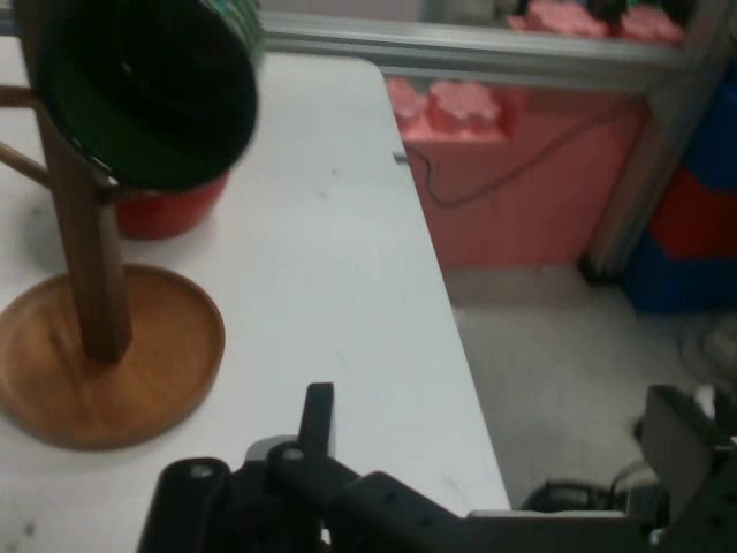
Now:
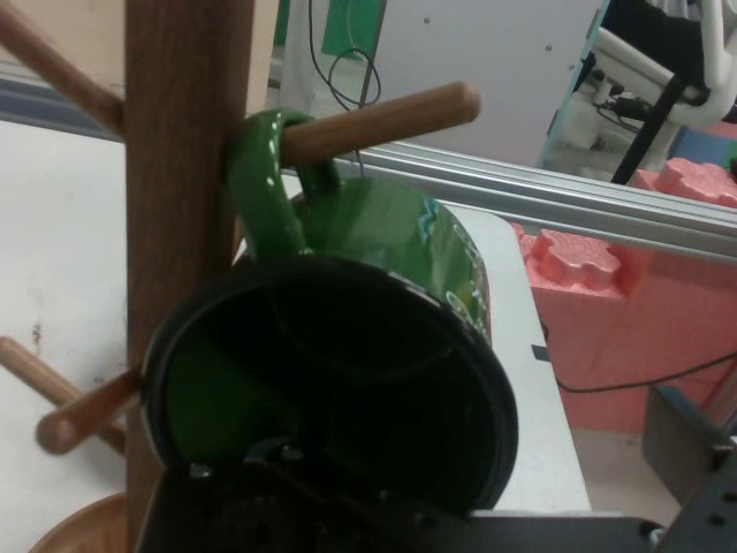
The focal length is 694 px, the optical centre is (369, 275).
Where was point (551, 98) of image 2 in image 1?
out of view
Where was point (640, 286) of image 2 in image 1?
[520, 125]
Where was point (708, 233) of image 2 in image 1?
[566, 63]
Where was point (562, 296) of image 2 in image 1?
[454, 145]
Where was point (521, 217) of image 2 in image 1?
[405, 70]
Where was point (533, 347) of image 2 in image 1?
[394, 155]
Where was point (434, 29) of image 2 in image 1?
out of view
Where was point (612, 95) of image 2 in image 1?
out of view
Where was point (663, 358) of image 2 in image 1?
[551, 190]
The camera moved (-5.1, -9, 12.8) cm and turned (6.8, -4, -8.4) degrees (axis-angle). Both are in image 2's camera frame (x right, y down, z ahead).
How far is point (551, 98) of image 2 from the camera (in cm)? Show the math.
Match in image 1: out of view, so can't triangulate
Estimated depth ≈ 110.5 cm
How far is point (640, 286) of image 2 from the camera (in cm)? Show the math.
Match in image 1: (520, 125)
Lens distortion: small
Without the rotation = (520, 125) rotated by (-6.8, 4, 8.4) degrees = (583, 234)
Shift in x = 583 - 640 = -57 px
Pixels from centre = 583 - 369 = 214 px
Depth = (focal length * move right - pixels from centre * move ahead) / shift = (694 * (-5.1) - 214 * 12.8) / (-57) = (-3539.4 - 2739.2) / (-57) = -6278.6 / (-57) = 110.2 cm
